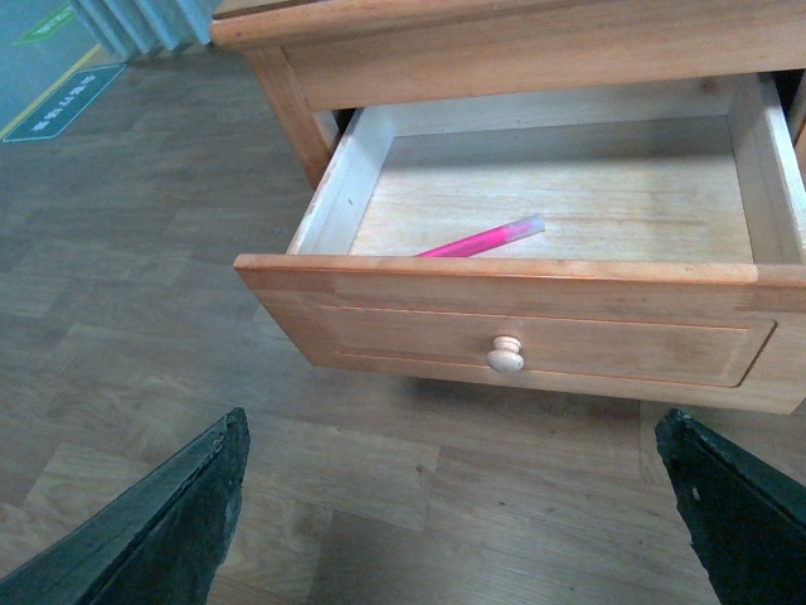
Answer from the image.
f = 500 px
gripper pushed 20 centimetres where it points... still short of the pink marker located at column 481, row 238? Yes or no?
Yes

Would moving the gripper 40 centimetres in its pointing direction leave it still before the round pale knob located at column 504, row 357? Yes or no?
No

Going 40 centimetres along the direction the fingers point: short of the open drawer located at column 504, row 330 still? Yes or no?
No

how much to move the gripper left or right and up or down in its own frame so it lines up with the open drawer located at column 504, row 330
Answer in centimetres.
In the end effector's frame, pointing the fingers straight at the open drawer located at column 504, row 330 calls for a shift of 5.7 centimetres right and 10.7 centimetres down.

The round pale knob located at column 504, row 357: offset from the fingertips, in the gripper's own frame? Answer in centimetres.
The hand-frame displacement from the fingertips to the round pale knob located at column 504, row 357 is 5.6 centimetres right, 11.9 centimetres down and 18.9 centimetres forward.

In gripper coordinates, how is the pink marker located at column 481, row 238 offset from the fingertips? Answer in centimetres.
In the gripper's own frame, the offset from the fingertips to the pink marker located at column 481, row 238 is 5.7 centimetres right, 9.3 centimetres down and 32.6 centimetres forward.

